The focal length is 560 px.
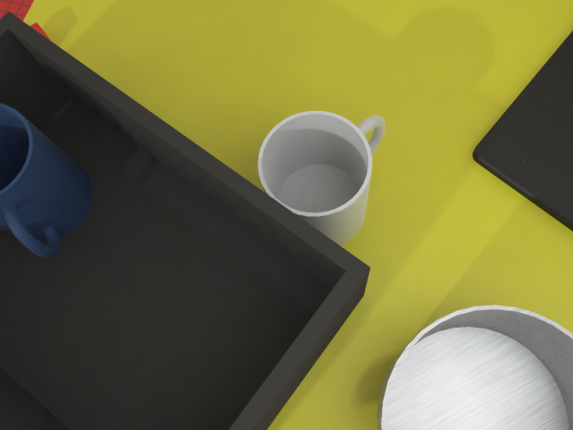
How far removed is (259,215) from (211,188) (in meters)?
0.071

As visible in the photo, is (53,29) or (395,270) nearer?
(395,270)

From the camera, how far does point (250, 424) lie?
1.234 ft

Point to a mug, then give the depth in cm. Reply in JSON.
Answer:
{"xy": [321, 169], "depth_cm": 55.2}

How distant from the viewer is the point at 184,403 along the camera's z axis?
498 mm

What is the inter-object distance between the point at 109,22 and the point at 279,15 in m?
0.188

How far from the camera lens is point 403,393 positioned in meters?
0.481

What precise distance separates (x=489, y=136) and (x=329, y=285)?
0.706 feet

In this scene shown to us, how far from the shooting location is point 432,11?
601 millimetres

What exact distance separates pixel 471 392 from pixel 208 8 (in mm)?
479

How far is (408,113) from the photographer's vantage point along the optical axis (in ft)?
1.860

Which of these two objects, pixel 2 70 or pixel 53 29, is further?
pixel 53 29

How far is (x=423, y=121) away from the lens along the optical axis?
56.3 cm

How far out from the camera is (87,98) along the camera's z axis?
0.531m

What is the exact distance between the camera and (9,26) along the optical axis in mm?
494

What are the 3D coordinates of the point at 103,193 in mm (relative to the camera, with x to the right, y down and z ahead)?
(-180, -21, 567)

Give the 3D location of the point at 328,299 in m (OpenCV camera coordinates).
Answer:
(0.030, 0.060, 0.397)
